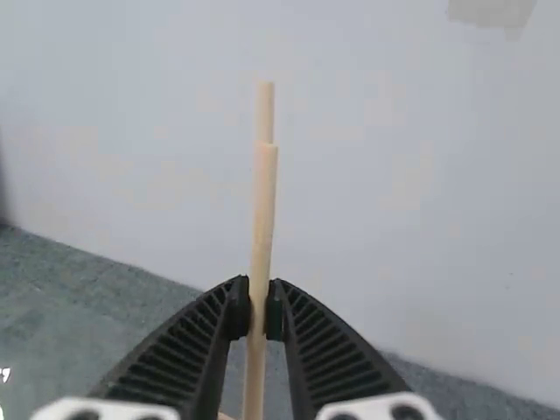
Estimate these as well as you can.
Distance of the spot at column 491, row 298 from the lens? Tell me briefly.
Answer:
38.9cm.
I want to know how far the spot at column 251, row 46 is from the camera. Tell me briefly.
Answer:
Looks like 35.2cm.
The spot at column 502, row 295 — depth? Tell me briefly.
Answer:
Roughly 38.4cm from the viewpoint.
